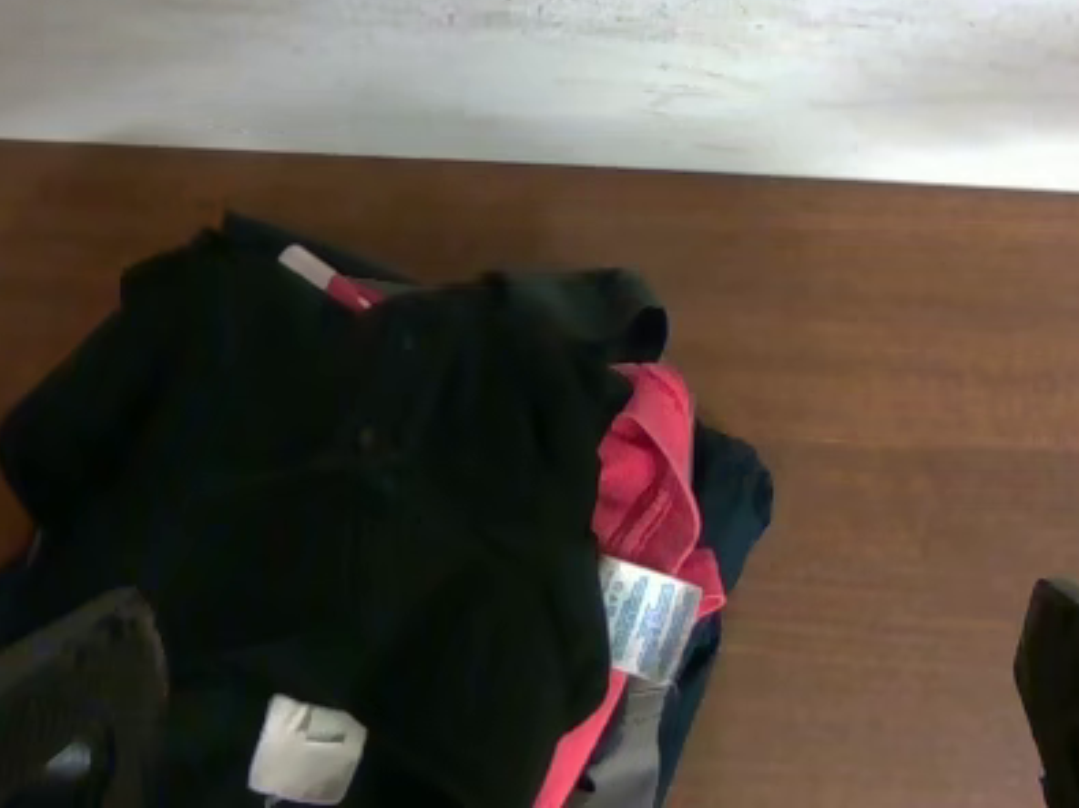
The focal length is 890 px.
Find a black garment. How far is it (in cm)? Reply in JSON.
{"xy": [288, 462], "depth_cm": 28.7}
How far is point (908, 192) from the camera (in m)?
0.496
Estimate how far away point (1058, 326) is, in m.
0.471
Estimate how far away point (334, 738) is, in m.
0.265
